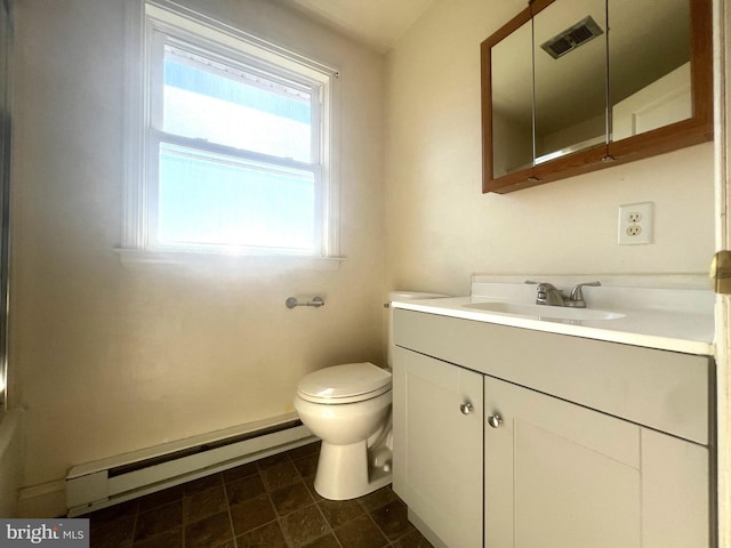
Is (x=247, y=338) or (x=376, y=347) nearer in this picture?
(x=247, y=338)

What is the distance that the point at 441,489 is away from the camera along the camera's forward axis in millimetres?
869

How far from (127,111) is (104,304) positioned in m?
0.82

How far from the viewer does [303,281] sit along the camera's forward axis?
1.59 meters

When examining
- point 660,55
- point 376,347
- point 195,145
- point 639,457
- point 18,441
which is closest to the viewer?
point 639,457

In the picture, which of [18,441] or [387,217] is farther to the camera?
[387,217]

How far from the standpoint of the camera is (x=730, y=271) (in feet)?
1.16

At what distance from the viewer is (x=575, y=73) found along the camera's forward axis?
3.14 feet

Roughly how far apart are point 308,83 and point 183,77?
65 cm

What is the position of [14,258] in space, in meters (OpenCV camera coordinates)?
(-1.29, -0.06, 1.03)

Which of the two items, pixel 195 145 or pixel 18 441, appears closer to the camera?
pixel 18 441

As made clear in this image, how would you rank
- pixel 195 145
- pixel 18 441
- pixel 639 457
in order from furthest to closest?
pixel 195 145 → pixel 18 441 → pixel 639 457

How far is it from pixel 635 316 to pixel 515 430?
0.41 meters

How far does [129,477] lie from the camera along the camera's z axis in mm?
1137

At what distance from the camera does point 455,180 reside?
140 centimetres

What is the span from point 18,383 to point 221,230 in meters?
0.92

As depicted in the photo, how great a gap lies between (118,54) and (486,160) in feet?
5.31

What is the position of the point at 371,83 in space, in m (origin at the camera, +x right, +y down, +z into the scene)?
(0.04, -1.25, 1.84)

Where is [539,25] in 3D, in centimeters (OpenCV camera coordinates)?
(63, -89, 101)

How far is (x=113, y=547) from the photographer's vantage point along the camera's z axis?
3.14 ft

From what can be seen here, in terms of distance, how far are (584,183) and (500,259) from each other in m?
0.39

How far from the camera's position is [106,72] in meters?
1.17

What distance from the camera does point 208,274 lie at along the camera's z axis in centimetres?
135
